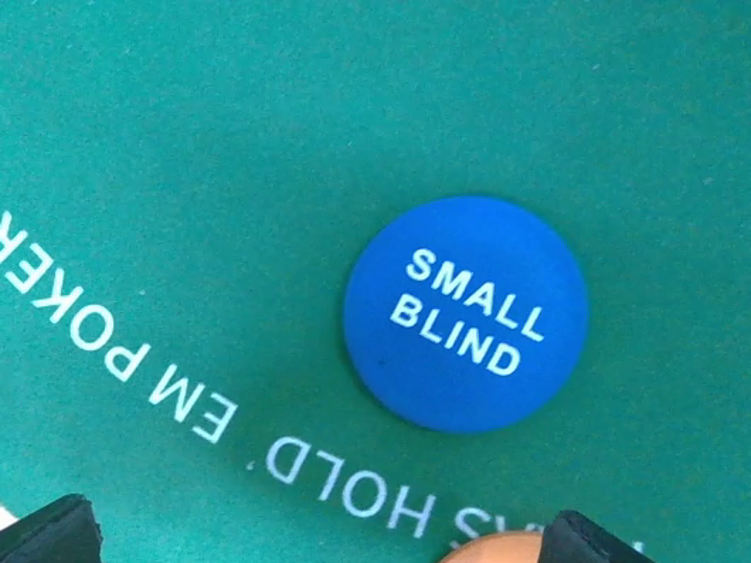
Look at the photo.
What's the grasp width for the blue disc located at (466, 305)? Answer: 4.9cm.
